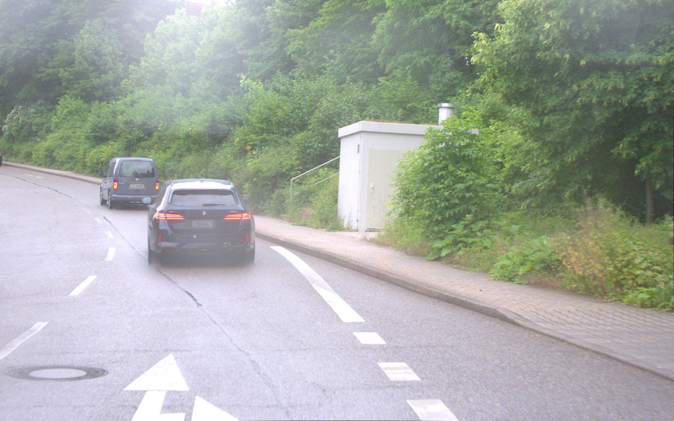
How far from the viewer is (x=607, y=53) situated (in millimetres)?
18413

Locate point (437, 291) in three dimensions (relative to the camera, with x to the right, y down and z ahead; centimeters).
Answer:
(141, 115, 1643)

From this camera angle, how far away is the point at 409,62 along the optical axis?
3951cm

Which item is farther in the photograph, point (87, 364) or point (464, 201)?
point (464, 201)

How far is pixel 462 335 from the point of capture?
12.6 meters

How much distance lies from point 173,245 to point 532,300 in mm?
7322

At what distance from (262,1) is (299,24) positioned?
3199 millimetres

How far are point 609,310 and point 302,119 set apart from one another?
2782cm

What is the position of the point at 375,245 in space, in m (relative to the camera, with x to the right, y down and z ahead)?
(0.83, 0.79, 24.34)

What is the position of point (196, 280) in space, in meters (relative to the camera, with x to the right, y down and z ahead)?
(-2.10, 1.12, 18.31)

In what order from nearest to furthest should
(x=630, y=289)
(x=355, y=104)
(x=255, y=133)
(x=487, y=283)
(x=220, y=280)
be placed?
(x=630, y=289)
(x=487, y=283)
(x=220, y=280)
(x=355, y=104)
(x=255, y=133)

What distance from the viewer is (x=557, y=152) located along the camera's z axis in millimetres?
19486

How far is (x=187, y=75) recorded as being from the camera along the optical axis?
69.7 m

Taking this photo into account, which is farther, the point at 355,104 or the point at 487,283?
the point at 355,104

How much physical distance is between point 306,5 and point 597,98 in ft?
130

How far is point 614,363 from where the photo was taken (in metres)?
10.8

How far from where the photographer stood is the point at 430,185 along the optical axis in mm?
22114

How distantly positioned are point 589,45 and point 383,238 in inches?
359

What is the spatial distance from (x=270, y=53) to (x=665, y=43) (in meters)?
39.6

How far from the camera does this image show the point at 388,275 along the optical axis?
18.8 m

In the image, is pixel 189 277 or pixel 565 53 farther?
pixel 189 277

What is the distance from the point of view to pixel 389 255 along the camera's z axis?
22.0m

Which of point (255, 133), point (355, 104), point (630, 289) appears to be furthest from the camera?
point (255, 133)
